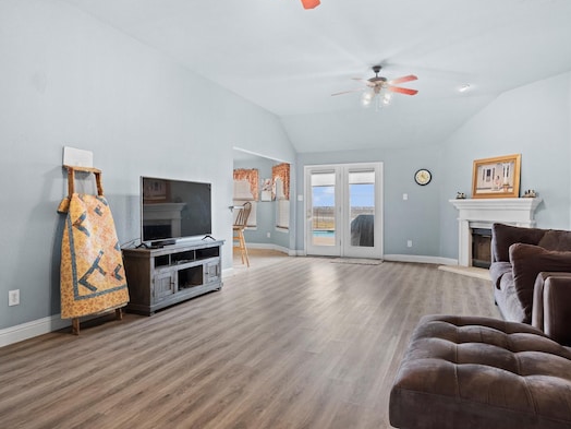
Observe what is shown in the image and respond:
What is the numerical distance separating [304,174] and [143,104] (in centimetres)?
428

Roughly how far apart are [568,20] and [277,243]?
267 inches

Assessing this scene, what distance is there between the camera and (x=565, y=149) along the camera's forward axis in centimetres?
443

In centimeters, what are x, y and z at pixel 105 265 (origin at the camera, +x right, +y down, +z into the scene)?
(-159, 45, 318)

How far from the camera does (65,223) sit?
3035 millimetres

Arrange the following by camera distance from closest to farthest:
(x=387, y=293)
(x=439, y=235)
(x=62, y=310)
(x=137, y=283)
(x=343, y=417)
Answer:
(x=343, y=417) < (x=62, y=310) < (x=137, y=283) < (x=387, y=293) < (x=439, y=235)

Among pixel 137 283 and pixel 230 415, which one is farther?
pixel 137 283

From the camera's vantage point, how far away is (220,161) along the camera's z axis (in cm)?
515

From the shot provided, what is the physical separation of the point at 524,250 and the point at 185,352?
2320mm

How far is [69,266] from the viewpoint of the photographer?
2.98m

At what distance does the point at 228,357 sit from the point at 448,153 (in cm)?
558

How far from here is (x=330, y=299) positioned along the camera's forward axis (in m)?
4.00

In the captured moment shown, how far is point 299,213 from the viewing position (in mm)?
7714

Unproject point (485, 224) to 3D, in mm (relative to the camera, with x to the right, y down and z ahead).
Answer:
(3334, 163, 5576)

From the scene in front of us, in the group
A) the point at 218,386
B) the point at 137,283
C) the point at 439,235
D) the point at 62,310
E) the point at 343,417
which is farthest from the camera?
the point at 439,235

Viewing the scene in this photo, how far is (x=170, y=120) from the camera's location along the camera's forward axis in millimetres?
4275

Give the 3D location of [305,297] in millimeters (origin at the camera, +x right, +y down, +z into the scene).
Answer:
(248, 980, 4114)

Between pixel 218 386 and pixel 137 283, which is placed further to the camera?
pixel 137 283

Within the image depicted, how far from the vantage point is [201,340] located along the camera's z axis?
2.83 m

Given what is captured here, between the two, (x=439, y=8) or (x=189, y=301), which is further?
(x=189, y=301)

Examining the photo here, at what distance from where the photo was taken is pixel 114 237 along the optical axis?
3344 mm

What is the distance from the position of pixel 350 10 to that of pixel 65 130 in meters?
2.74

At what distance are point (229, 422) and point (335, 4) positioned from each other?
317cm
